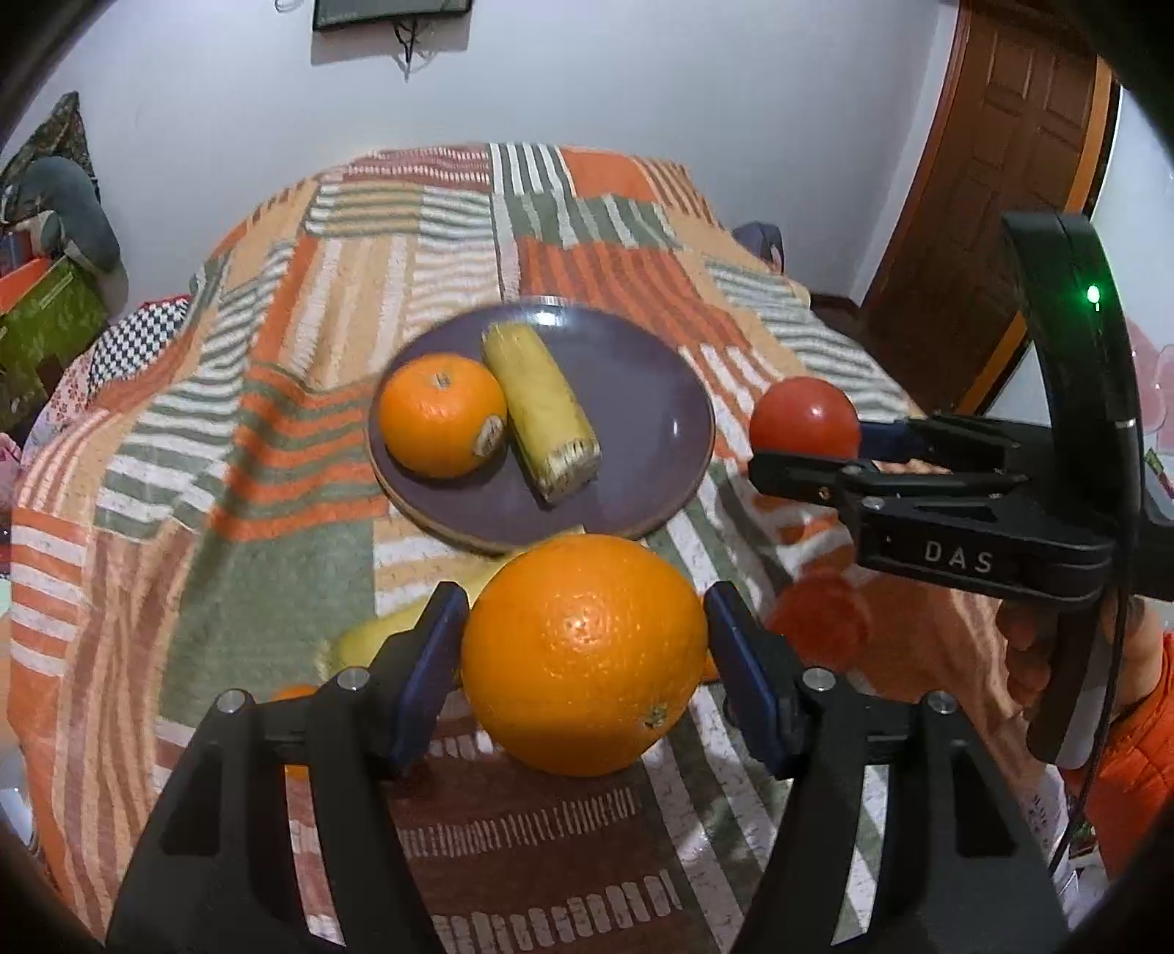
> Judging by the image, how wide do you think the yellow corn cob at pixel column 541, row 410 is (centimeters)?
around 3.4 cm
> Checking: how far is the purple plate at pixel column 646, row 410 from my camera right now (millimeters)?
around 261 mm
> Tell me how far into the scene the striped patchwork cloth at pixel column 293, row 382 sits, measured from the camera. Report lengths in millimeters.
around 238 mm
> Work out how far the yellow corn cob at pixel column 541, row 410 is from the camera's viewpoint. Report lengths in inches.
around 8.4 in
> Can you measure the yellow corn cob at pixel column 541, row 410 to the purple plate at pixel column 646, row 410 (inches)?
around 2.9 in
